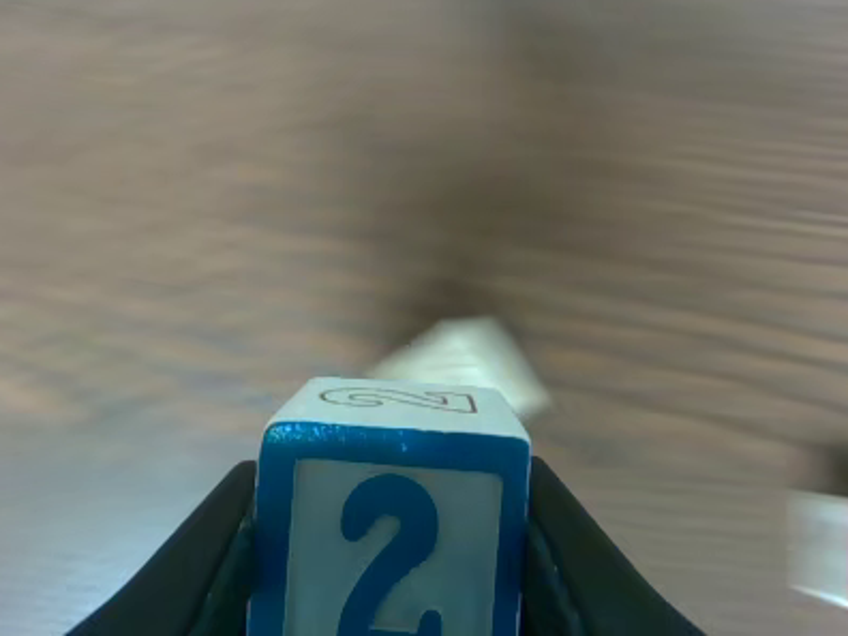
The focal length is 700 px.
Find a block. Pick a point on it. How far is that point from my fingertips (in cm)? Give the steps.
Where the fingertips would meet: at (372, 497), depth ~ 9.5 cm
Block: at (397, 457), depth ~ 7.6 cm
Ahead = object depth - fingertip depth = 7.6 - 9.5 = -1.9 cm
Right of the fingertips ~ 0.3 cm
Down from the fingertips ~ -1.1 cm
Total distance = sqrt(ahead**2 + right**2 + down**2) = sqrt((-1.9)**2 + 0.3**2 + (-1.1)**2) = 2.2 cm
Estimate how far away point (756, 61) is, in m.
0.262
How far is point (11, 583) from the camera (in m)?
0.214
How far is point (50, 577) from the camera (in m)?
0.214
